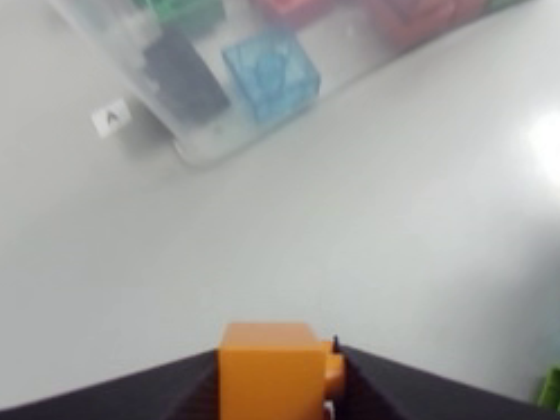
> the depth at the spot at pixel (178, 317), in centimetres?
20.3 centimetres
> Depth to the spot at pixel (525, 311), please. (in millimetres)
193 millimetres
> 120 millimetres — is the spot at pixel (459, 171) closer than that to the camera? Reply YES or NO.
NO
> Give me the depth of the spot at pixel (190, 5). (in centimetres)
12.2 centimetres
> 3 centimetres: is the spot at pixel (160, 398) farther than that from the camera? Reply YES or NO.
YES
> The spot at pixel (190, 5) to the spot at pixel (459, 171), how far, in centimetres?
14.1 centimetres
